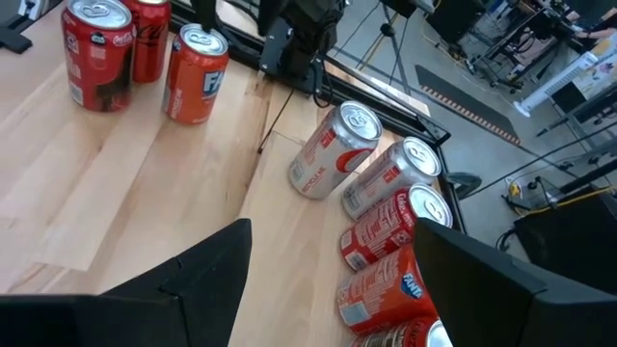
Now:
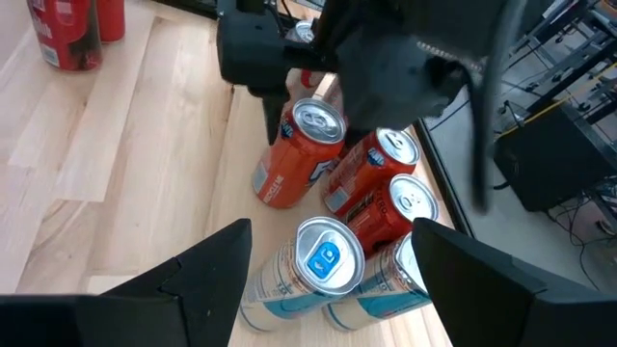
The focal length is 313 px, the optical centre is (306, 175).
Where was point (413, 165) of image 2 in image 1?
hidden
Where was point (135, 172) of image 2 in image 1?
[133, 236]
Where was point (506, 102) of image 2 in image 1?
[538, 178]
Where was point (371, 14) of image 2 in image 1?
moved
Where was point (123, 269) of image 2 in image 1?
out of view
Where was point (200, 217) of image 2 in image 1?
hidden
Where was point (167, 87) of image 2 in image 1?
[191, 138]
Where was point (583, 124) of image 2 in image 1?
out of view
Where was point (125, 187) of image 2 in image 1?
[117, 254]
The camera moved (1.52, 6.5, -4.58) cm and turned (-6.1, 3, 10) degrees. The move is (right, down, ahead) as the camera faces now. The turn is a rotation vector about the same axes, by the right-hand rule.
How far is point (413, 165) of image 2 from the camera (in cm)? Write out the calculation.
Same point in image 1: hidden, so can't triangulate
Depth ≈ 31.5 cm
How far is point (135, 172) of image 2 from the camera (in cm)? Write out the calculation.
Same point in image 1: (133, 236)
Lens distortion: small
Corrected for the turn = (133, 236) rotated by (6.1, -3, -10) degrees = (125, 234)
Parallax in y = 234 - 172 = 62 px
Pixels from centre = 234 - 175 = 59 px
Depth = (focal length * move down - pixels from centre * move ahead) / parallax = (313 * 6.5 - 59 * (-4.58)) / 62 = (2034.5 - (-270.22)) / 62 = 2304.72 / 62 = 37.2 cm
